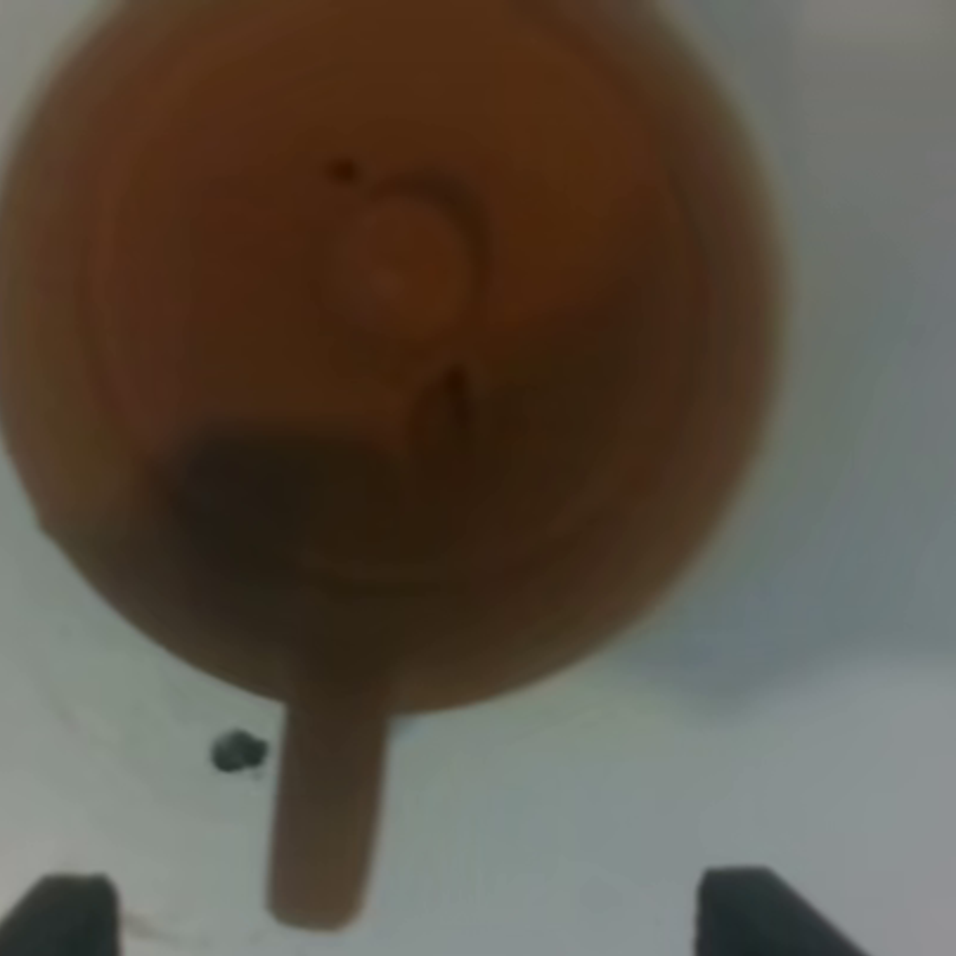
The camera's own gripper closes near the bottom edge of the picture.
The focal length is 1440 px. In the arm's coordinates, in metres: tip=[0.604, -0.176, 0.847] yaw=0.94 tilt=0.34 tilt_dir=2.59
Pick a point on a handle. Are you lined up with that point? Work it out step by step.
Handle: at (323, 815)
Spot straight below the gripper: (369, 739)
Gap right in the image ≈ -0.006 m
Gap up in the image ≈ -0.011 m
Image right, in the arm's axes = (cos(yaw), sin(yaw)) = (cos(0.94), sin(0.94)) = (0.590, 0.808)
Image up, in the arm's axes = (-sin(yaw), cos(yaw)) = (-0.808, 0.590)
Move = gap right × image right + gap up × image up = -0.006 × (0.590, 0.808) + (-0.011) × (-0.808, 0.590) = (0.005, -0.011) m
Target = tip + move = (0.604, -0.176) + (0.005, -0.011) = (0.609, -0.187) m
Distance to move = √(0.005² + (-0.011)²) = 0.012 m
Lined up (within 0.02 m)? 0.012 < 0.02, so yes
